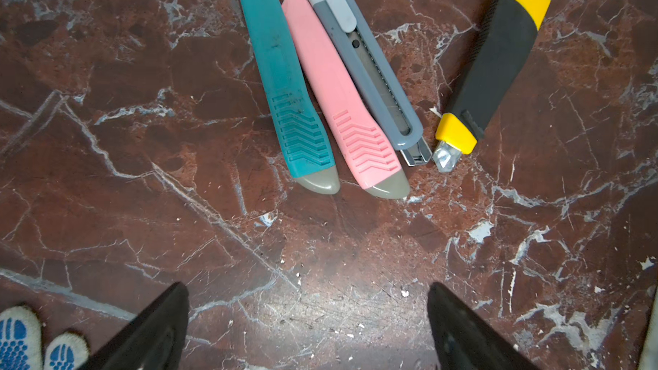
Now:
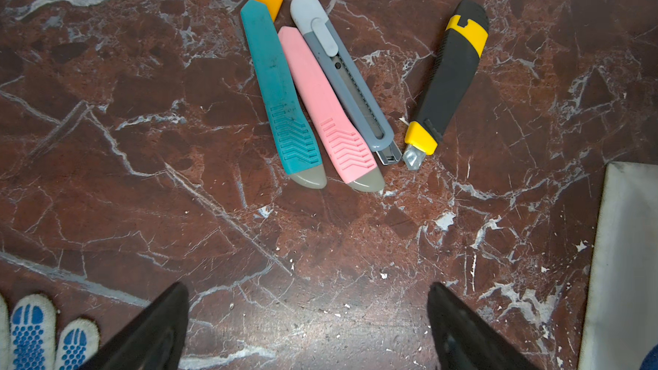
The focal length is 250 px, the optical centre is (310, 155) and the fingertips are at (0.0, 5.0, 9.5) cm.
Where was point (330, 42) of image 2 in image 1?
[346, 13]
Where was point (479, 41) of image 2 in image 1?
[538, 8]
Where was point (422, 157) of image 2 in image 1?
[456, 156]
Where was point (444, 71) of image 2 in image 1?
[490, 49]
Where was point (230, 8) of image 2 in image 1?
out of view
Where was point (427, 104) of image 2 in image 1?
[466, 92]
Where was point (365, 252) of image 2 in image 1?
[384, 266]
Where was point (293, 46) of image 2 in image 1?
[300, 20]
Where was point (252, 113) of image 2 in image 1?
[252, 103]
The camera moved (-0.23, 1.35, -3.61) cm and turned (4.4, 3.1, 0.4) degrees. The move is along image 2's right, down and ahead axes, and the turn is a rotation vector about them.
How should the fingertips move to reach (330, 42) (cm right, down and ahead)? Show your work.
In image 1: (346, 13)
Lens distortion: small
Corrected for the turn = (346, 13) rotated by (-4.4, -3.1, -0.4) degrees = (330, 38)
Shift in y = 38 - 42 = -4 px, too small to triangulate
Depth ≈ 21.8 cm
Right of the camera ≈ 1.7 cm
Down from the camera ≈ -9.3 cm
From the fingertips = (right, down, depth) - fingertips = (1.7, -9.3, 21.8) - (0.0, 5.0, 9.5) = (1.7, -14.3, 12.3) cm
Between the fingers? no
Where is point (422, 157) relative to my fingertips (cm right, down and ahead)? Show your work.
In image 1: (456, 156)
Lens distortion: small
Corrected for the turn = (456, 156) rotated by (-4.4, -3.1, -0.4) degrees = (439, 174)
Shift in x = 439 - 422 = 17 px
Pixels from centre = 439 - 310 = 129 px
Depth = (focal length · move right - pixels from centre · move ahead) / shift = (250 · (-0.23) - 129 · (-3.61)) / 17 = (-57.5 - (-465.69)) / 17 = 408.19 / 17 = 24.0 cm
Right of the camera = (x - centre x) · depth / focal length = (422 - 310) · 24.0 / 250 = 10.8 cm
Down from the camera = (y - centre y) · depth / focal length = (157 - 155) · 24.0 / 250 = 0.2 cm
From the fingertips = (right, down, depth) - fingertips = (10.8, 0.2, 24.0) - (0.0, 5.0, 9.5) = (10.8, -4.8, 14.5) cm
Between the fingers? no
